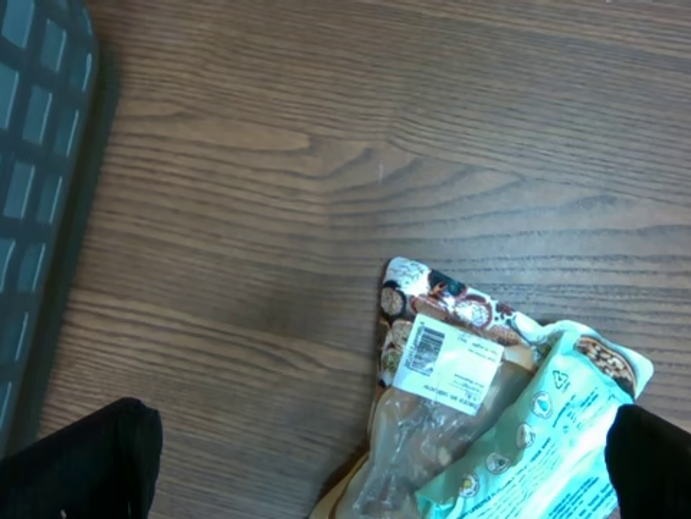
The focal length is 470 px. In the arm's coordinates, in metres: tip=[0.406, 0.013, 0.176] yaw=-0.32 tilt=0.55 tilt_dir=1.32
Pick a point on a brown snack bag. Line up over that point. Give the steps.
Brown snack bag: pixel (441, 359)
Spot straight below the gripper: (387, 352)
Offset right in the image ≈ 0.028 m
Offset up in the image ≈ -0.002 m
Image right, in the arm's axes = (cos(yaw), sin(yaw)) = (cos(-0.32), sin(-0.32)) = (0.949, -0.315)
Image up, in the arm's axes = (-sin(yaw), cos(yaw)) = (0.315, 0.949)
Move = offset right × image right + offset up × image up = 0.028 × (0.949, -0.315) + (-0.002) × (0.315, 0.949) = (0.026, -0.011) m
Goal = tip + move = (0.406, 0.013) + (0.026, -0.011) = (0.432, 0.002) m
Distance to move = √(0.026² + (-0.011)²) = 0.028 m
Already lined up (within 0.02 m)? 0.028 ≥ 0.02, so no
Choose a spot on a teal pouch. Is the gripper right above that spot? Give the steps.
Teal pouch: pixel (547, 431)
Spot straight below the gripper: (387, 352)
Offset right in the image ≈ 0.078 m
Offset up in the image ≈ -0.035 m
Image right, in the arm's axes = (cos(yaw), sin(yaw)) = (cos(-0.32), sin(-0.32)) = (0.949, -0.315)
Image up, in the arm's axes = (-sin(yaw), cos(yaw)) = (0.315, 0.949)
Move = offset right × image right + offset up × image up = 0.078 × (0.949, -0.315) + (-0.035) × (0.315, 0.949) = (0.063, -0.058) m
Goal = tip + move = (0.406, 0.013) + (0.063, -0.058) = (0.469, -0.045) m
Distance to move = √(0.063² + (-0.058)²) = 0.086 m
Lined up (within 0.02 m)? 0.086 ≥ 0.02, so no
